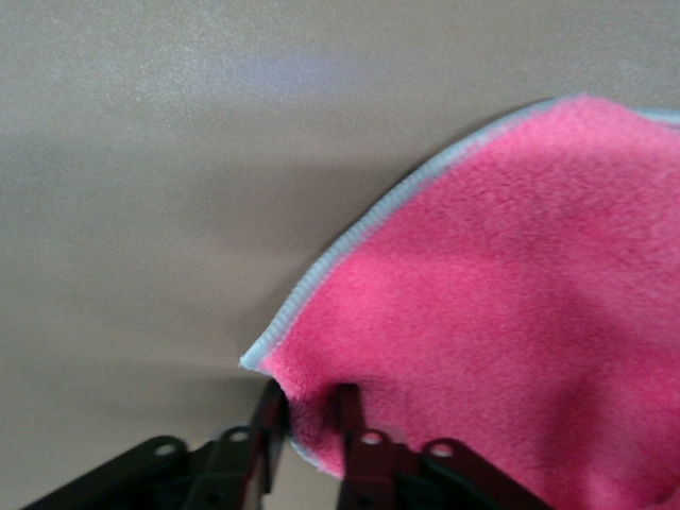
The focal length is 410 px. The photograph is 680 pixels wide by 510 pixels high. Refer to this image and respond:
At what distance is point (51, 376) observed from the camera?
15.3 cm

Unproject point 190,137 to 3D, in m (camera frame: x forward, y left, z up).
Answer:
(0.129, 0.048, 0.038)

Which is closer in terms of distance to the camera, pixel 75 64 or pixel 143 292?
pixel 75 64

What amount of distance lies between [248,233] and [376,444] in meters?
0.077

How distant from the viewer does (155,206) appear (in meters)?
0.135

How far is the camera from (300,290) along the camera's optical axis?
0.446ft

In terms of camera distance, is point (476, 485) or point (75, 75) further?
point (75, 75)

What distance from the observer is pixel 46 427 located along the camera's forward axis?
15.9cm

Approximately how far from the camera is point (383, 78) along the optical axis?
0.124 metres

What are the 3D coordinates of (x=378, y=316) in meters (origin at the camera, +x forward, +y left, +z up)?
(0.134, -0.012, -0.019)

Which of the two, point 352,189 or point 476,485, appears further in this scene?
point 352,189

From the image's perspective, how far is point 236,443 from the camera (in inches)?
4.50

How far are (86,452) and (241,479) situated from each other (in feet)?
0.358

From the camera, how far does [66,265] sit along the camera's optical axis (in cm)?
14.1

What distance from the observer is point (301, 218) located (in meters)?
0.136

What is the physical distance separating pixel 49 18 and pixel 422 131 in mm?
115

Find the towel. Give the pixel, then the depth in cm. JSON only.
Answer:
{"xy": [509, 286], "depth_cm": 13.1}

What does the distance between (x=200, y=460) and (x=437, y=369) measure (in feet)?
0.253
